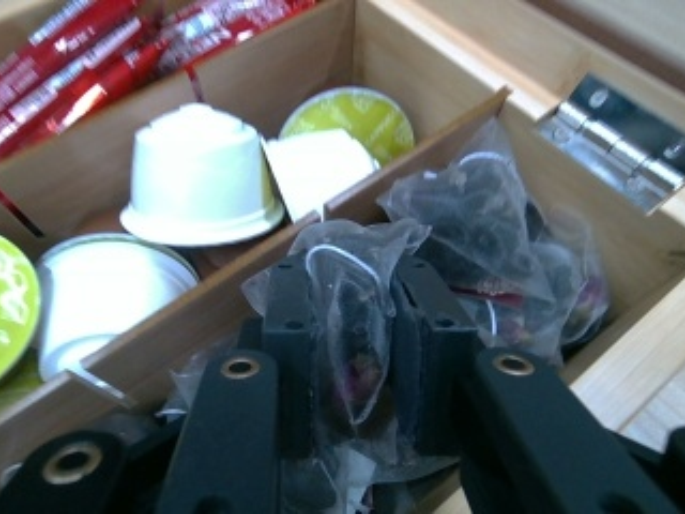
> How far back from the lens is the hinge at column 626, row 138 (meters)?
Estimated at 0.134 m.
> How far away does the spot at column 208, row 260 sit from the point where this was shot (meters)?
Around 0.148 m.
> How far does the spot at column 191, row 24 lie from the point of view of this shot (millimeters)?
Roughly 186 mm from the viewpoint.
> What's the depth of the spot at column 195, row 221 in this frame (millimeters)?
Maybe 132 mm.
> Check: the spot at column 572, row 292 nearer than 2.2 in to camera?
No
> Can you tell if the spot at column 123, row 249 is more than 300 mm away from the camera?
No
